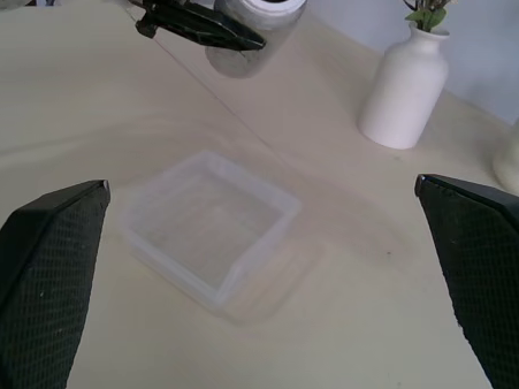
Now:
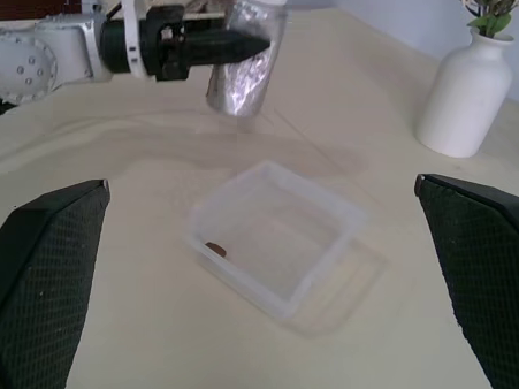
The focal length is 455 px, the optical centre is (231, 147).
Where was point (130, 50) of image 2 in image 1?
moved
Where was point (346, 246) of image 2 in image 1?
[282, 235]
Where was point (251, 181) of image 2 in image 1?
[189, 171]
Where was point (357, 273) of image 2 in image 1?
[291, 261]
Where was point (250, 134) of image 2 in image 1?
[192, 124]
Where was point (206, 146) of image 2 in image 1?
[146, 136]
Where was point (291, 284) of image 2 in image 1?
[224, 274]
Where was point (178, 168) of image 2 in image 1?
[115, 158]
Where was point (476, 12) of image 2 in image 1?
[413, 6]
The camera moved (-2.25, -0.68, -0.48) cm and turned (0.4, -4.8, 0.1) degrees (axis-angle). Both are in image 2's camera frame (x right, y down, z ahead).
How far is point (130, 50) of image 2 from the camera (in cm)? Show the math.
Same point in image 1: it moved, so can't triangulate
Depth by eye ≈ 38.3 cm
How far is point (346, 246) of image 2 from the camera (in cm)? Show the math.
Same point in image 1: (282, 235)
Lens distortion: small
Corrected for the turn = (282, 235) rotated by (-0.4, 4.8, -0.1) degrees = (321, 239)
Disparity in x = 321 - 346 = -25 px
Pixels from centre = 321 - 231 = 90 px
Depth = (focal length · move right - pixels from centre · move ahead) / disparity = (455 · (-2.25) - 90 · (-0.48)) / (-25) = (-1023.75 - (-43.2)) / (-25) = -980.55 / (-25) = 39.2 cm
